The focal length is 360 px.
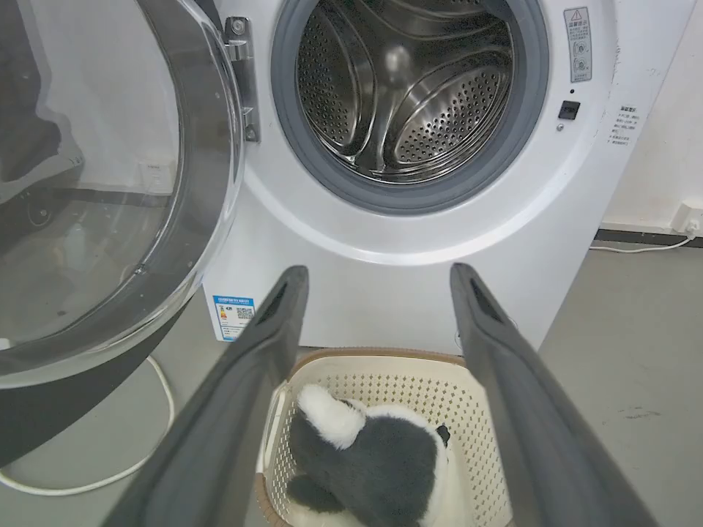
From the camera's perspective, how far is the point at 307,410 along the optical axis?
45.8 centimetres

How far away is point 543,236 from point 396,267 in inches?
8.81

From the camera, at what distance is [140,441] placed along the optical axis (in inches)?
22.16

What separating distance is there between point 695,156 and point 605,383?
2.545 feet

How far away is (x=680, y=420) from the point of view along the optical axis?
582 mm

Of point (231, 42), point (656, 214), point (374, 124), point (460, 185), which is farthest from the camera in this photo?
point (656, 214)

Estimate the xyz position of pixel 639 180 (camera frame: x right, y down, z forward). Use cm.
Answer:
(84.7, -24.5, 95.7)

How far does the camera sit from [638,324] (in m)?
0.779

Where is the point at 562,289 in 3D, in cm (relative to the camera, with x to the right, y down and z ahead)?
(34.2, 4.3, 55.2)

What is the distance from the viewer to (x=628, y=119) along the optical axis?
1.304 feet

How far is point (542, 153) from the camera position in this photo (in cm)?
45.2

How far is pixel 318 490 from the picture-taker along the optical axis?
0.470 meters

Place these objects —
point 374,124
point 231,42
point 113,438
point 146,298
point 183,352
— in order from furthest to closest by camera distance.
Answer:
point 374,124
point 183,352
point 113,438
point 231,42
point 146,298

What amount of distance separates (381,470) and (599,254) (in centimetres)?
97.3

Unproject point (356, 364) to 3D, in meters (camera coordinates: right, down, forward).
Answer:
(0.008, 0.148, 0.530)

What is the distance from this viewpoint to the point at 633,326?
2.542ft

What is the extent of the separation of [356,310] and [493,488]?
319mm

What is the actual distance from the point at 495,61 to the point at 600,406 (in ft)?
2.324

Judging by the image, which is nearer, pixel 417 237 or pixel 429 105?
pixel 417 237

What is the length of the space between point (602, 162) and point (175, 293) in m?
0.508

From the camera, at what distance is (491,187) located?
19.21 inches

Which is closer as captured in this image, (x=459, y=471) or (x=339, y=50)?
(x=459, y=471)

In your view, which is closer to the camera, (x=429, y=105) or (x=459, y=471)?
(x=459, y=471)
